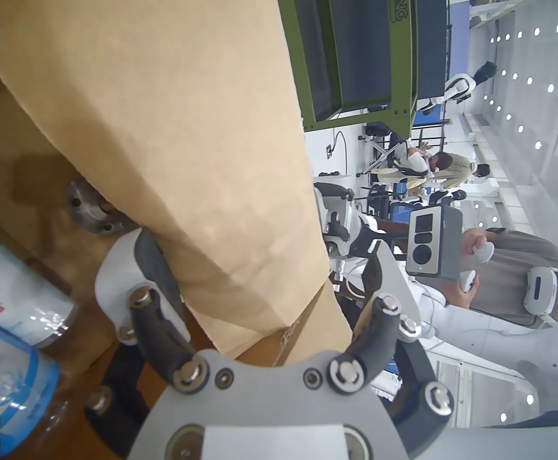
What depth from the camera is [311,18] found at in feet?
2.440

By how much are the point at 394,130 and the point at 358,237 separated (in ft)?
2.001

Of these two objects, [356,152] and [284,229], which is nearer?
[284,229]

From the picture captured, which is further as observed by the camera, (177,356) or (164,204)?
(164,204)

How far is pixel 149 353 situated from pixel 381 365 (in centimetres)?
7.2

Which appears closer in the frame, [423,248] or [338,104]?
[423,248]

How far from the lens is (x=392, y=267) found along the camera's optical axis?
98 millimetres

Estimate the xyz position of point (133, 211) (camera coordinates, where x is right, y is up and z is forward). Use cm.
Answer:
(-6.2, 0.9, 9.2)

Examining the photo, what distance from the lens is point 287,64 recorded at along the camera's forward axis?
0.354ft

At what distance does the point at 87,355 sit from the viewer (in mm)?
132

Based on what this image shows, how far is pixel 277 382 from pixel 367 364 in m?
0.028

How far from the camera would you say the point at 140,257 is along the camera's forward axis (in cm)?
8.3

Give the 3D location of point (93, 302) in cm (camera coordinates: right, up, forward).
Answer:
(-11.9, -4.8, 13.4)

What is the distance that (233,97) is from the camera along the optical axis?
0.316 ft

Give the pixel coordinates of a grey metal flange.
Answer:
(87, 209)

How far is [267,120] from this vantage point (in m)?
0.110

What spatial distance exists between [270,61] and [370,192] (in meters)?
3.739

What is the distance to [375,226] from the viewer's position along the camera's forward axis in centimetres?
27.9
